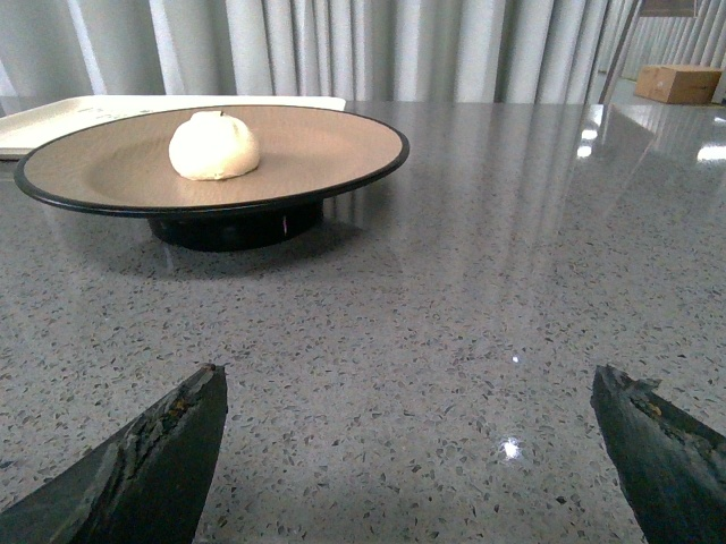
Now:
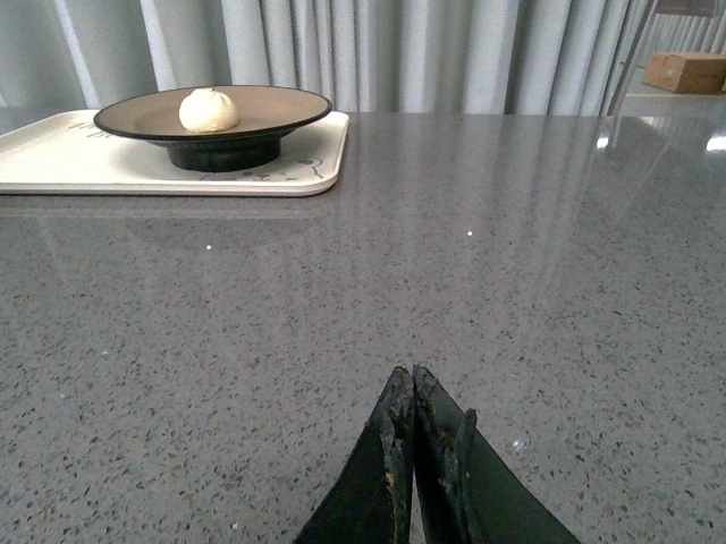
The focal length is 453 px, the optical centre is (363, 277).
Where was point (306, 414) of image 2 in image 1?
[304, 313]
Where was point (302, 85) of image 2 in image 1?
[301, 73]
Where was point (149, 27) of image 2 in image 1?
[155, 18]
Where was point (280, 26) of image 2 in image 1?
[281, 18]
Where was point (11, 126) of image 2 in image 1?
[20, 110]
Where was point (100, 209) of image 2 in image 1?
hidden
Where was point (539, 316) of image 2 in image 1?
[516, 249]
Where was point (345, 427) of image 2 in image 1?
[338, 322]
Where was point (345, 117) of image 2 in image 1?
[342, 103]
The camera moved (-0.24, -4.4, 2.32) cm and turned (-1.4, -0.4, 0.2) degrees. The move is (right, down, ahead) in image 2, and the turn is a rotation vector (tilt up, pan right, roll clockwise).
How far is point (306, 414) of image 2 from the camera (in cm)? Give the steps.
Match in image 1: (304, 313)
Lens distortion: small
With the camera's turn undone = (304, 313) rotated by (1.4, 0.4, -0.2) degrees = (307, 302)
Disparity in y = 302 - 414 = -112 px
Pixels from centre = 302 - 277 = 25 px
Depth = (focal length × move down - pixels from centre × move ahead) / disparity = (453 × (-4.4) - 25 × 2.32) / (-112) = (-1993.2 - 58) / (-112) = -2051.2 / (-112) = 18.3 cm
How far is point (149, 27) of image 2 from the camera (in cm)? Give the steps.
Match in image 1: (155, 18)
Lens distortion: small
With the camera's turn undone = (155, 18) rotated by (1.4, 0.4, -0.2) degrees = (155, 5)
Disparity in y = 5 - 27 = -22 px
Pixels from centre = 5 - 277 = -272 px
Depth = (focal length × move down - pixels from centre × move ahead) / disparity = (453 × (-4.4) - (-272) × 2.32) / (-22) = (-1993.2 - (-631.04)) / (-22) = -1362.16 / (-22) = 61.9 cm
